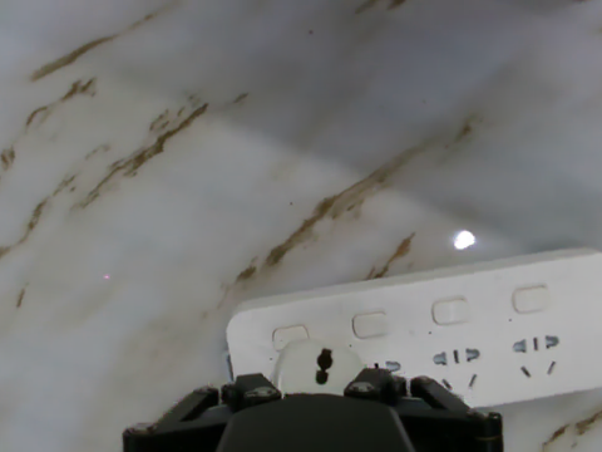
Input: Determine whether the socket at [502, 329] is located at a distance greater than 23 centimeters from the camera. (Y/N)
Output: Y
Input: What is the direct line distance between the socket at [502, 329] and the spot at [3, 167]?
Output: Roughly 27.9 centimeters
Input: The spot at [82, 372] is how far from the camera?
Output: Roughly 32.7 centimeters
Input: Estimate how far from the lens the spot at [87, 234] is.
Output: Roughly 31.7 centimeters
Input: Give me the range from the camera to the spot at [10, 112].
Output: Roughly 30.7 centimeters
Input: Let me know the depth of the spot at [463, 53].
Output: Roughly 30.8 centimeters
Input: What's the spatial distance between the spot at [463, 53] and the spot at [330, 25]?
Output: Roughly 7.4 centimeters
